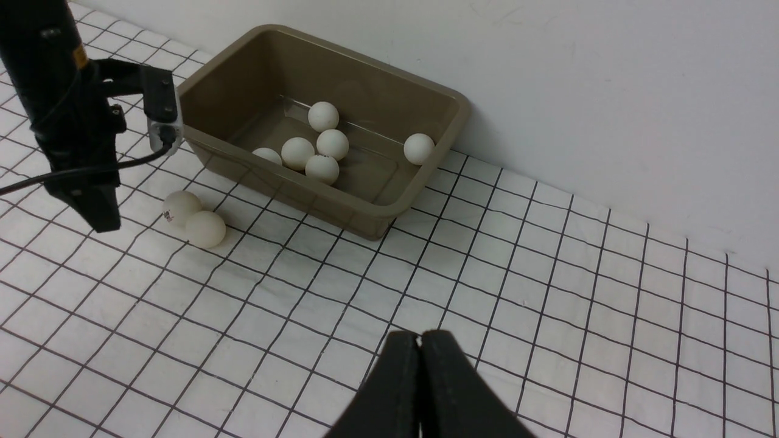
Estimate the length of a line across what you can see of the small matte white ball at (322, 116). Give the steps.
Actual size ≈ 3.9 cm
Opposite edges: (309, 120), (337, 112)
Size in pixels = √((337 - 309)² + (120 - 112)²) = 29 px
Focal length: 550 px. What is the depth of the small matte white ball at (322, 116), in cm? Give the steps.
Distance from the camera = focal length × actual size / size in pixels = 550 × 3.9 / 29 = 74.0 cm
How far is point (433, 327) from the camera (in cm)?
56.8
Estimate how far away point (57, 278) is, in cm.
56.4
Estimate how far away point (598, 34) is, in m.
0.553
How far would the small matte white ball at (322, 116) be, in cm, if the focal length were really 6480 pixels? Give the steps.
Distance from the camera = focal length × actual size / size in pixels = 6480 × 3.9 / 29 = 871.4 cm
